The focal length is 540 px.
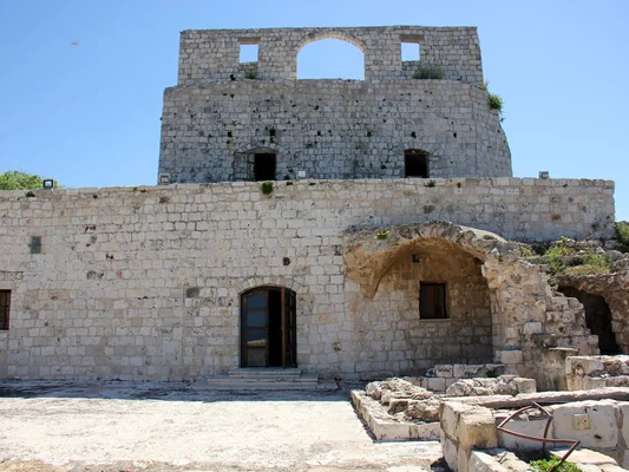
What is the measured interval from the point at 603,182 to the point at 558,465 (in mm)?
10192

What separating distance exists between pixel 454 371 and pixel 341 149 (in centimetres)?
904

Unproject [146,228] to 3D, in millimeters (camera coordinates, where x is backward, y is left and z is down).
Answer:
(-12703, 3898, -179)

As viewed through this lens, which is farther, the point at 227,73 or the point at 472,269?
the point at 227,73

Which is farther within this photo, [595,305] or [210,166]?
[210,166]

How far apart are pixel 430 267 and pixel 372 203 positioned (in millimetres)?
1987

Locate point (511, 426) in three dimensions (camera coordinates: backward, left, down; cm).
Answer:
(-517, -188, 182)

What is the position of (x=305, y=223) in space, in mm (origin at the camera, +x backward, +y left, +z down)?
(-12378, 213, -283)

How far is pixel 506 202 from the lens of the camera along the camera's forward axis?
496 inches

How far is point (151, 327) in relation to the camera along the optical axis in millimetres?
12318

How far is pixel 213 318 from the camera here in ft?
40.1

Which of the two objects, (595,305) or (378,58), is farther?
(378,58)

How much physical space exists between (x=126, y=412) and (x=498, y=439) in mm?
6355

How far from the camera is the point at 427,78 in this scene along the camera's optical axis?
17.8 meters

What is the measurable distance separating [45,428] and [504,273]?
27.2ft

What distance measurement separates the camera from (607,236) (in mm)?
12769

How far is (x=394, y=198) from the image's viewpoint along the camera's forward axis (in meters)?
12.5

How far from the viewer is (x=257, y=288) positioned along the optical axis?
12427mm

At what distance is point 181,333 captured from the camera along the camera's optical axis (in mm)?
12233

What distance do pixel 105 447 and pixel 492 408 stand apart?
4.73 meters

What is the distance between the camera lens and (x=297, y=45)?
17.7 m
